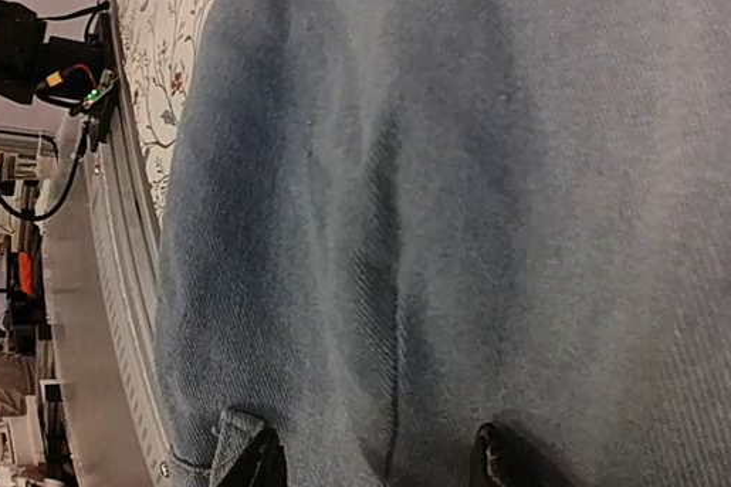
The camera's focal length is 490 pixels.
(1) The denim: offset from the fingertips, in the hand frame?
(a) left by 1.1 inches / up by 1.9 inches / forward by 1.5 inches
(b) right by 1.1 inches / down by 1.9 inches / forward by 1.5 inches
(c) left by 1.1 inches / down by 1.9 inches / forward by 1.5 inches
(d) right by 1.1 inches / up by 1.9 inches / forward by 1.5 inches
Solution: (d) right by 1.1 inches / up by 1.9 inches / forward by 1.5 inches
